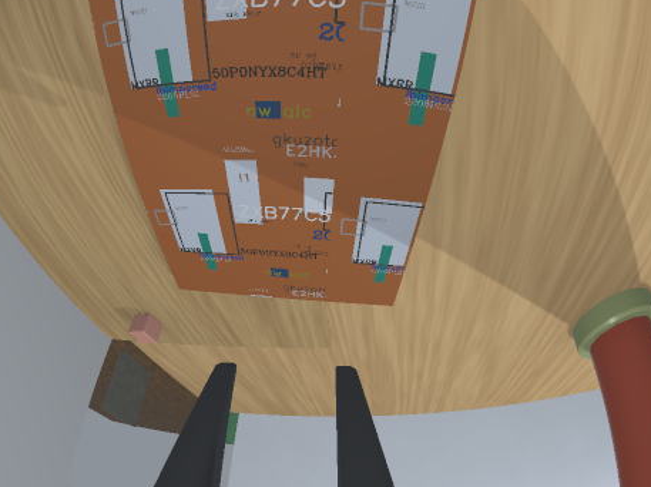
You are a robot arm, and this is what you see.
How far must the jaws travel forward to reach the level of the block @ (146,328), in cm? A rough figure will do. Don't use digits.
Twelve centimetres
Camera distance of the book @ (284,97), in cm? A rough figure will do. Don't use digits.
Twelve centimetres
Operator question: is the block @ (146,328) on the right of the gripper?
No
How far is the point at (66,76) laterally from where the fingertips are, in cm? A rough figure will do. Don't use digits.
Eleven centimetres to the left
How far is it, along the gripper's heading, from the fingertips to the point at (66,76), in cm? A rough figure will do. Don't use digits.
Eight centimetres
